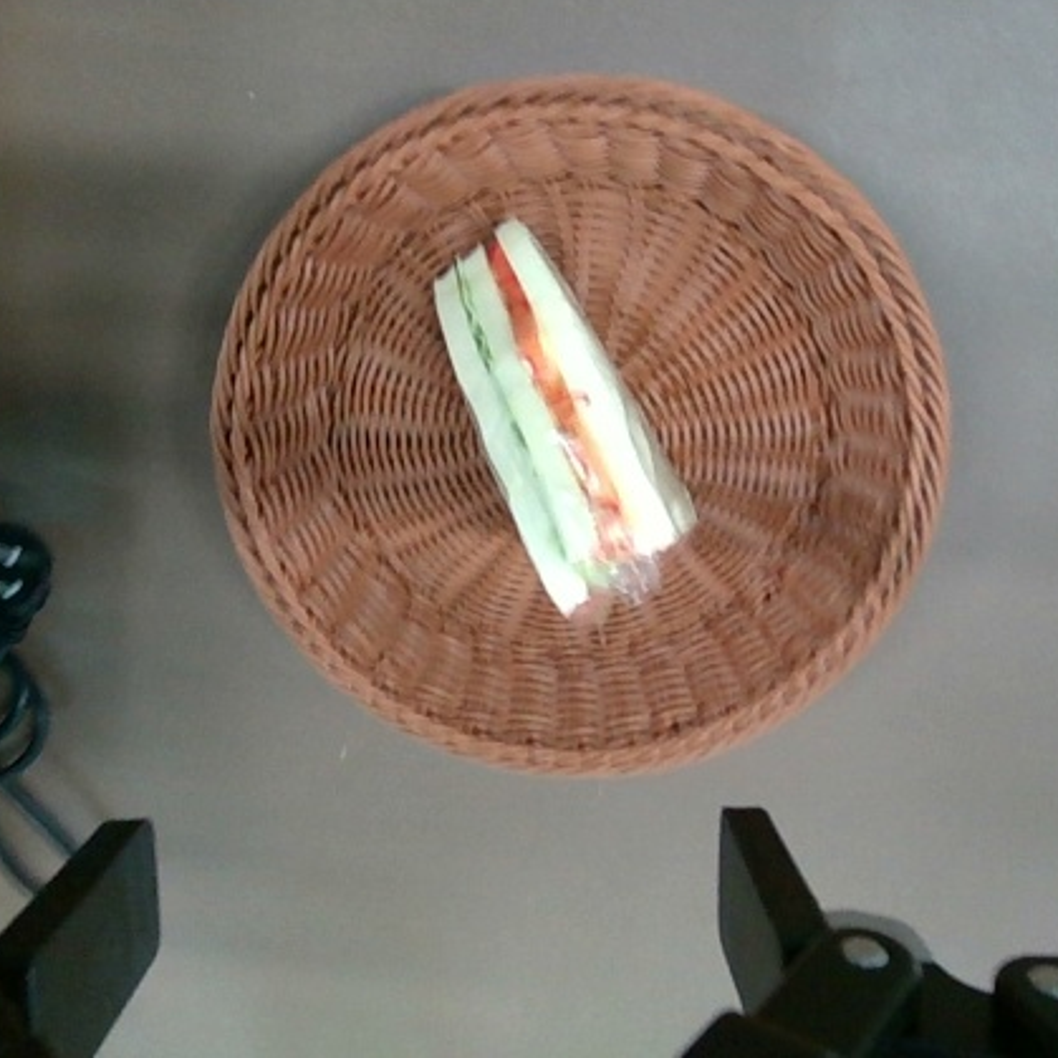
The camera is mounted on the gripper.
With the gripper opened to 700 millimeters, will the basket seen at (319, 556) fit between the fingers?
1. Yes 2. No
1
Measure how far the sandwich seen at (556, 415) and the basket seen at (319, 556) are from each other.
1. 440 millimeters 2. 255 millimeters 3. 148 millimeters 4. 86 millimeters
3
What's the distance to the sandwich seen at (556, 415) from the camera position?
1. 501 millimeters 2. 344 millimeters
2
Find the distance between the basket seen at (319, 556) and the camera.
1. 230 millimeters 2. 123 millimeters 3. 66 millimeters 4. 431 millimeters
4
